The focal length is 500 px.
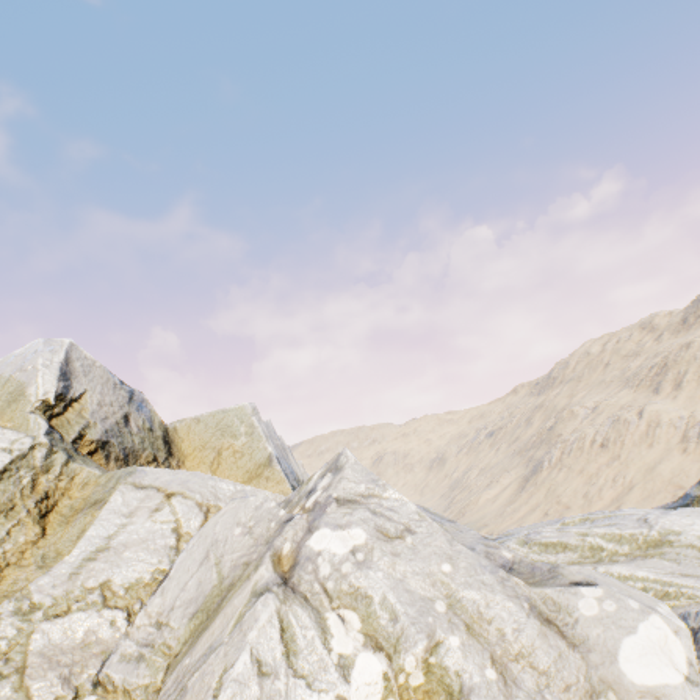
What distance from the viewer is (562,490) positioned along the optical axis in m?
67.2

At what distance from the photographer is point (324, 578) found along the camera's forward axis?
5718 millimetres

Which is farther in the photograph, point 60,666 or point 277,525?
point 60,666

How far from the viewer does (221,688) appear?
437cm

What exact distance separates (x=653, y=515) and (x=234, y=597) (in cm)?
1168

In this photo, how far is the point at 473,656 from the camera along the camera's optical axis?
4751 millimetres

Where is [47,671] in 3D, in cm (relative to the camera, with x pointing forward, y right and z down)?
(747, -484, 515)

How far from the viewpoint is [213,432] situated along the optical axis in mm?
16604

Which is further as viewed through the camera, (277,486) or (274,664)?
(277,486)

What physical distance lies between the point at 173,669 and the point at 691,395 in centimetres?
8332

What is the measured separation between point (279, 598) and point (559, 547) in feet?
35.9

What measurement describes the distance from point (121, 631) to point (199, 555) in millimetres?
2551

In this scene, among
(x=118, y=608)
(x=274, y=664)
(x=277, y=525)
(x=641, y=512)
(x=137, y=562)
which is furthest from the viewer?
(x=641, y=512)

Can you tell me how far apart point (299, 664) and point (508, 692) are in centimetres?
191

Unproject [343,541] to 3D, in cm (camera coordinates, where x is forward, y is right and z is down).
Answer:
(607, -10, 239)

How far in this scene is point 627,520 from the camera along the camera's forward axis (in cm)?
1405

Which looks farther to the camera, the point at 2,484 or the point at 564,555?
the point at 564,555

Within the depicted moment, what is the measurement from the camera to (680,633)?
483 cm

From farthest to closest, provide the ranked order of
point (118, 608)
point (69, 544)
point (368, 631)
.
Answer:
point (69, 544), point (118, 608), point (368, 631)

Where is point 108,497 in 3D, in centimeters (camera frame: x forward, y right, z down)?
(1036, -522, 322)

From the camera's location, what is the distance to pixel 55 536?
1003cm

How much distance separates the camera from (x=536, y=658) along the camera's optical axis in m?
4.74

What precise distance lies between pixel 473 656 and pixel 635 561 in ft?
30.1
